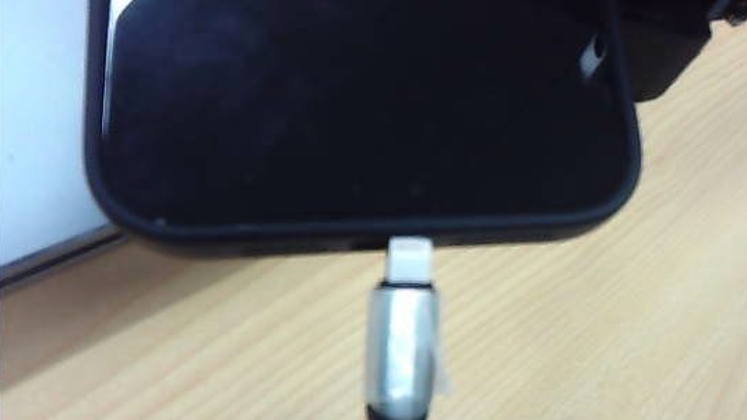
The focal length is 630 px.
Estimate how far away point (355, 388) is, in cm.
17.8
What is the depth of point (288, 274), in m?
0.184
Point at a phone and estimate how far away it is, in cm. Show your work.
Pixel: (359, 88)
Edge pixels: (85, 94), (630, 94)
Apparent span = 630 - 85 = 545 px
True span ≈ 7.6 cm
Depth = focal length * true span / apparent span = 630 * 7.6 / 545 = 8.8 cm
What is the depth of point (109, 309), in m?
0.155
